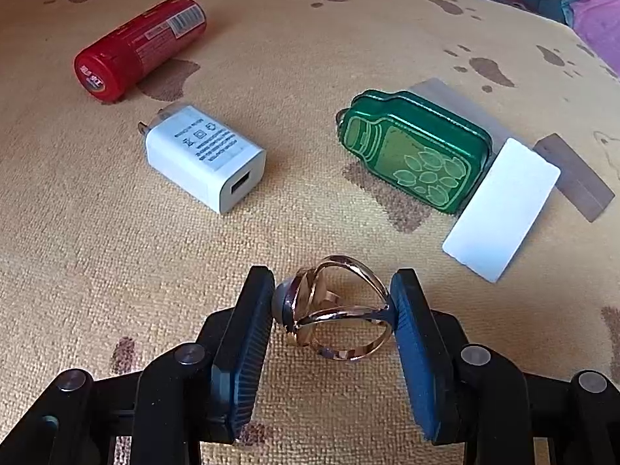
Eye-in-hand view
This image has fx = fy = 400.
When swapping the white USB charger and the white tile near (503, 218), which object travels toward the right of the frame: the white USB charger or the white tile near (503, 218)? Return JSON.
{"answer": "the white USB charger"}
Suppose the white tile near (503, 218) and the white USB charger trade spots. Would the white tile near (503, 218) then be the one farther right in the image? Return JSON.
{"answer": "no"}
